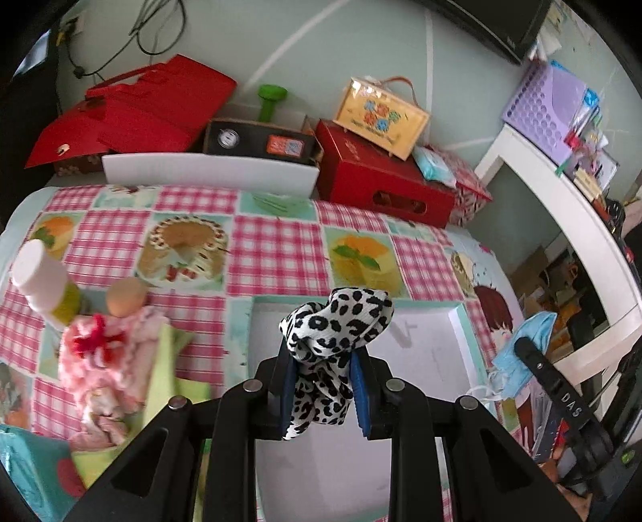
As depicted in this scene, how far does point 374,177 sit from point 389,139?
0.134 metres

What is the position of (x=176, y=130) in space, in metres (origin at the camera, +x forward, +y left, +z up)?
(0.289, 0.225, 0.229)

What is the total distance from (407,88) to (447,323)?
599 mm

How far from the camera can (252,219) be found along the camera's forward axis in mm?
322

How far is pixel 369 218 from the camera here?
1.332 feet

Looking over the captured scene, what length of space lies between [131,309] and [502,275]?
0.679 meters

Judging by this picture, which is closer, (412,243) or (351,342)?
(351,342)

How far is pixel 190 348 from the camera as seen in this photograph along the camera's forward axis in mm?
210

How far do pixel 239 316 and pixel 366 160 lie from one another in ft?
1.314

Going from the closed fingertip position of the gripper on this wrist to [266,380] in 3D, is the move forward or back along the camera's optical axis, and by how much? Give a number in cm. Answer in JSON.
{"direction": "back", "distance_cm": 5.3}

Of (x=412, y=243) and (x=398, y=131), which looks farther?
(x=398, y=131)

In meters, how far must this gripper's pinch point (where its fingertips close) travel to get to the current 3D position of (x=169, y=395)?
0.134

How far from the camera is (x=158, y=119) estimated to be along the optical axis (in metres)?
0.264

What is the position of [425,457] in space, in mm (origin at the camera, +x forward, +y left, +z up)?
(43, -25, -43)

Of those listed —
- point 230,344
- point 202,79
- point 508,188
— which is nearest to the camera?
point 230,344

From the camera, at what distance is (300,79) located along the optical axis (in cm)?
48.0

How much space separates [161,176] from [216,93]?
0.692 ft

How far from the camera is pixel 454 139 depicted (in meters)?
0.640

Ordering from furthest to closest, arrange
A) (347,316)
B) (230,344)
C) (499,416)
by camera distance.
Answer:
(499,416) → (230,344) → (347,316)

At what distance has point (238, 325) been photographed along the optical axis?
0.240 meters

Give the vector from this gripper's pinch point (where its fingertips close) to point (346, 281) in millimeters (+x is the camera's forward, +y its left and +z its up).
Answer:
(185, -34, 28)

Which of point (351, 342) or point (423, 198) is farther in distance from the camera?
point (423, 198)

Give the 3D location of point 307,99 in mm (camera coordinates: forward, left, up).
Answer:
(528, 32, 464)

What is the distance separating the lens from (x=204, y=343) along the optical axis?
0.713ft

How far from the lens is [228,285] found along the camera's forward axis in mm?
260

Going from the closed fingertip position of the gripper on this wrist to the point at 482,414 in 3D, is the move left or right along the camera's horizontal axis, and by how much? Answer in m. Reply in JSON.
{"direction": "right", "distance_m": 0.049}

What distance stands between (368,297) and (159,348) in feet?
0.642
